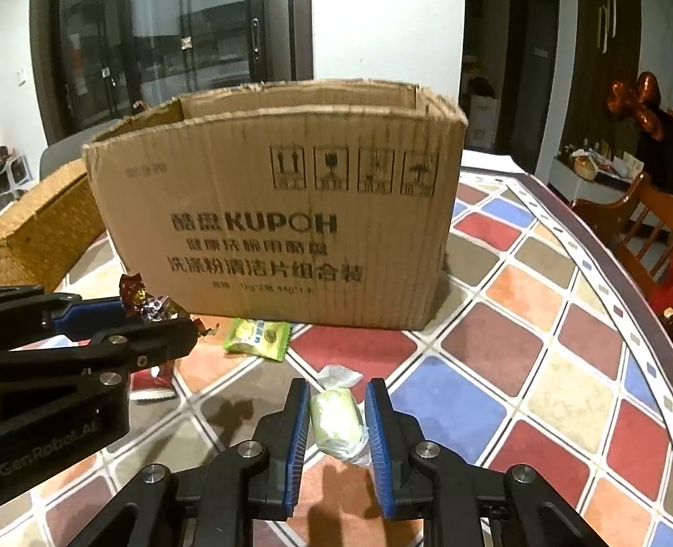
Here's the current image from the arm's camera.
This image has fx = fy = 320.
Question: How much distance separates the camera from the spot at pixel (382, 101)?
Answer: 10.1 in

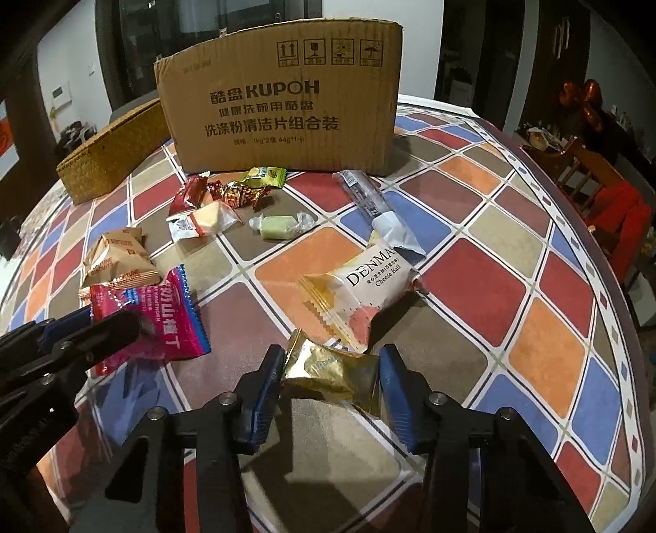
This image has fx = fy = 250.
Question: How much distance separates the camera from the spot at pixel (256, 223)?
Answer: 7.0 in

